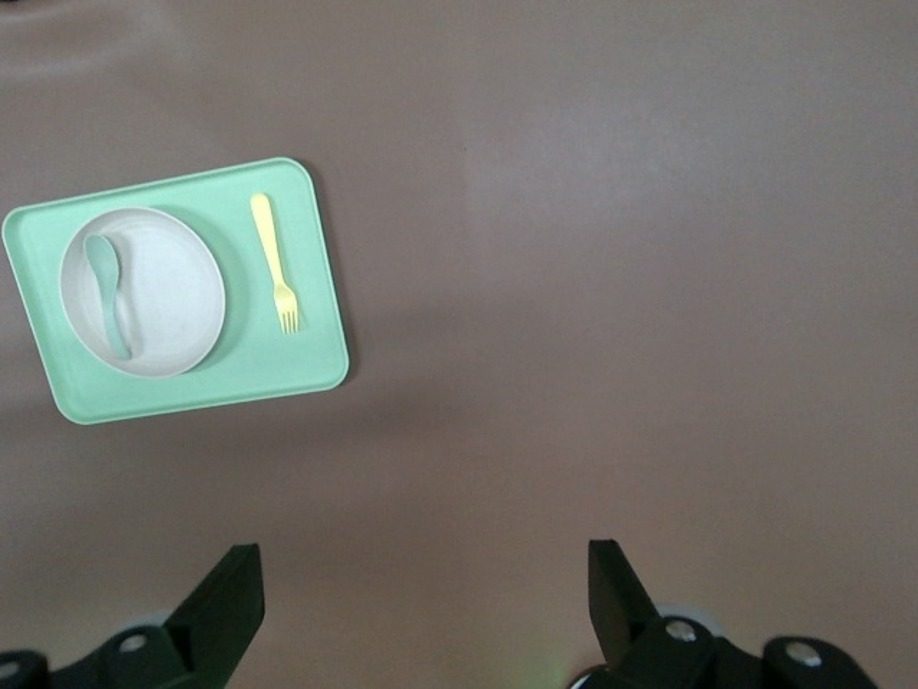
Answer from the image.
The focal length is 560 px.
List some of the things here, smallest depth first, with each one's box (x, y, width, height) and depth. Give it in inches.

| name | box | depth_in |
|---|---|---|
| teal spoon | [83, 234, 48, 126] | 24.8 |
| yellow fork | [251, 192, 47, 141] | 25.3 |
| white plate | [60, 208, 165, 170] | 25.7 |
| mint green tray | [3, 158, 346, 265] | 26.0 |

